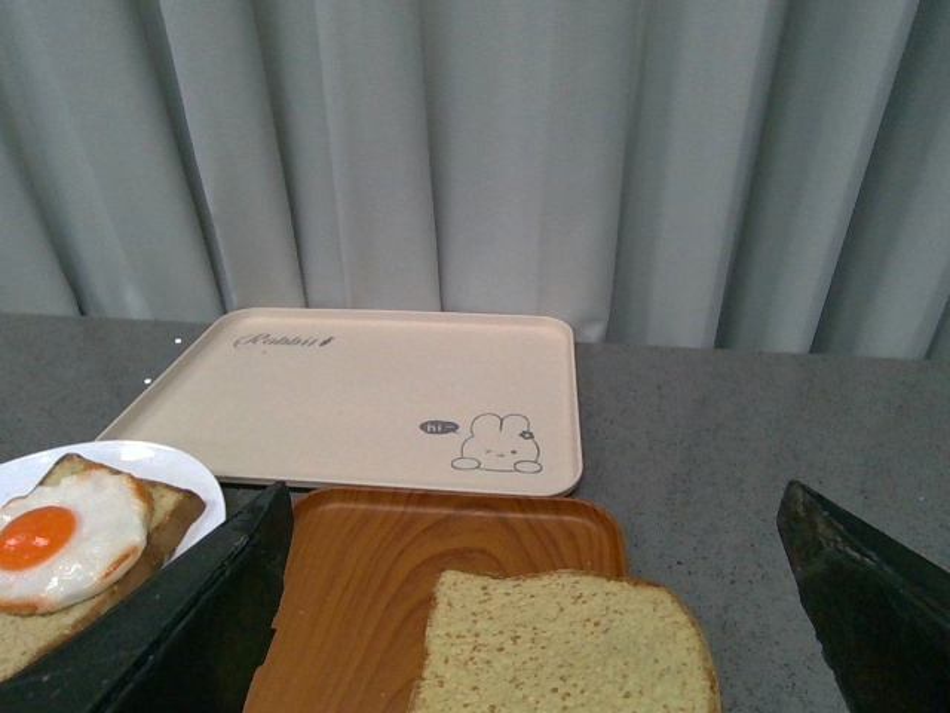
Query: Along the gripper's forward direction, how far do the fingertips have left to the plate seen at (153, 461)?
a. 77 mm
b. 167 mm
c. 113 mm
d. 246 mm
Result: d.
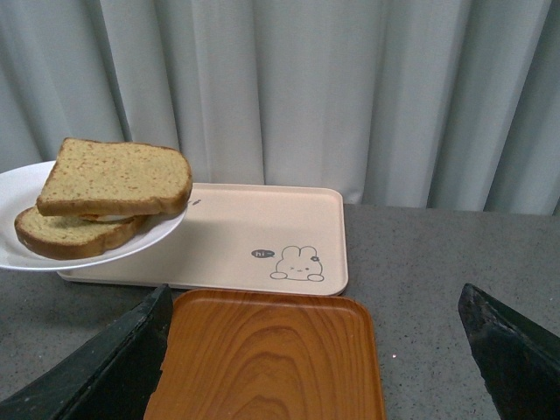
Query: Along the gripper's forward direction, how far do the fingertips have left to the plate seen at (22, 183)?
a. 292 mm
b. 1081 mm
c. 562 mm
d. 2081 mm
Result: a.
